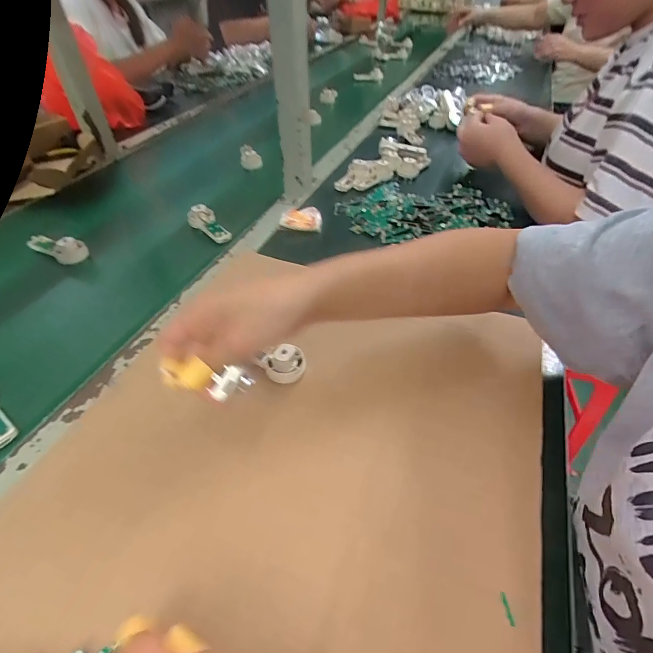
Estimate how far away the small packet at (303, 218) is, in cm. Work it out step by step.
Edge pixels: (280, 219), (322, 221)
True size ≈ 6.7 cm
Size in pixels = √((322 − 280)² + (221 − 219)²) = 42 px
Focal length ≈ 380 px
Distance = focal length × true size ÷ size in pixels = 380 × 6.7 ÷ 42 = 60.6 cm
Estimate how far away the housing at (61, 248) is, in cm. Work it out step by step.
Edge pixels: (27, 246), (88, 249)
True size ≈ 9.0 cm
Size in pixels = √((88 − 27)² + (249 − 246)²) = 61 px
Distance = focal length × true size ÷ size in pixels = 380 × 9.0 ÷ 61 = 56.1 cm
